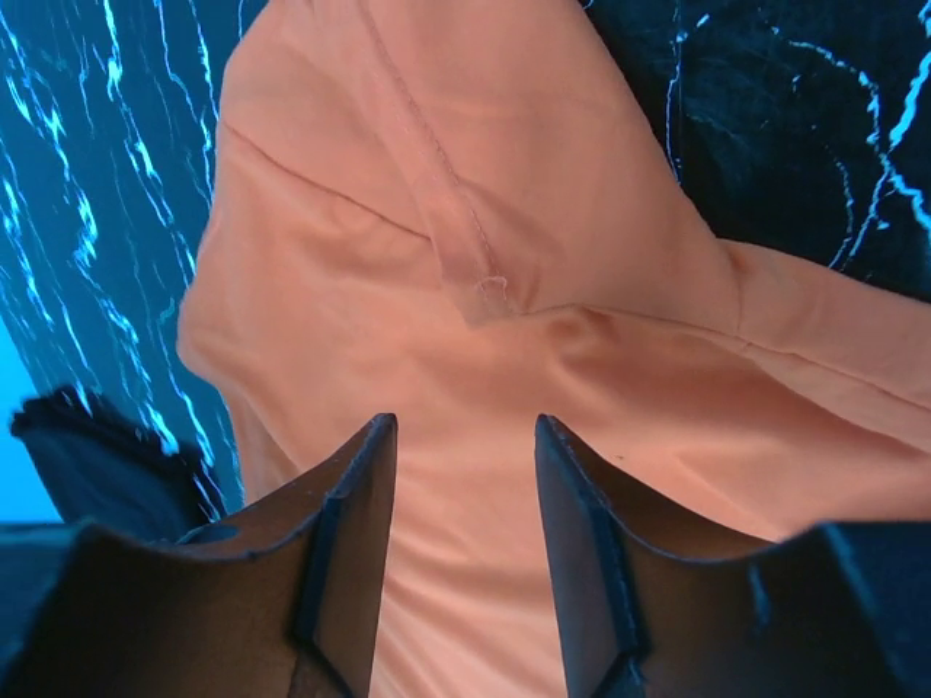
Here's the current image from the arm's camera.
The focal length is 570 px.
gripper lateral delta to the orange cloth at pixel (457,243) = 0.2 centimeters left
forward end effector travel left to the orange cloth at pixel (457,243) = 5.1 centimeters
